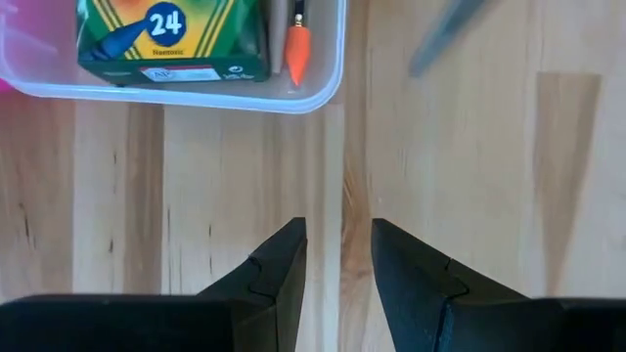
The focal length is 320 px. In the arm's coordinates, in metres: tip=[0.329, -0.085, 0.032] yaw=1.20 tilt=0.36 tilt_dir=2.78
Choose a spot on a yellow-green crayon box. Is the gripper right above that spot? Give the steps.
Yellow-green crayon box: pixel (149, 40)
Going straight down, the gripper lands at: (336, 218)
Error right in the picture ~ -0.073 m
Error up in the picture ~ 0.071 m
Picture right, in the arm's axes = (cos(yaw), sin(yaw)) = (cos(1.20), sin(1.20)) = (0.362, 0.932)
Picture up, in the arm's axes = (-sin(yaw), cos(yaw)) = (-0.932, 0.362)
Move = error right * picture right + error up * picture up = -0.073 * (0.362, 0.932) + 0.071 * (-0.932, 0.362) = (-0.093, -0.042) m
Target = tip + move = (0.329, -0.085) + (-0.093, -0.042) = (0.236, -0.127) m
Length of the move = sqrt((-0.093)**2 + (-0.042)**2) = 0.102 m
Lined up (within 0.02 m)? 0.102 >= 0.02, so no
